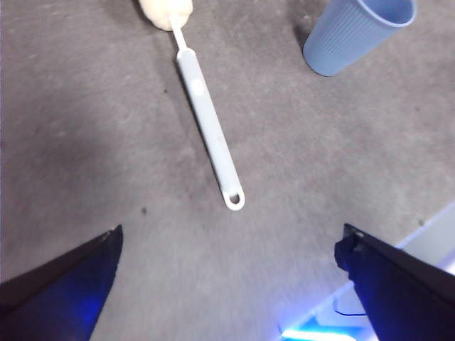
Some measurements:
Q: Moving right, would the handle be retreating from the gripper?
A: no
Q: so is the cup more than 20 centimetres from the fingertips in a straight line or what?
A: yes
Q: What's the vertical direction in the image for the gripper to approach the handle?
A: up
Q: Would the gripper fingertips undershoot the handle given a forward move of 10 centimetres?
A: yes
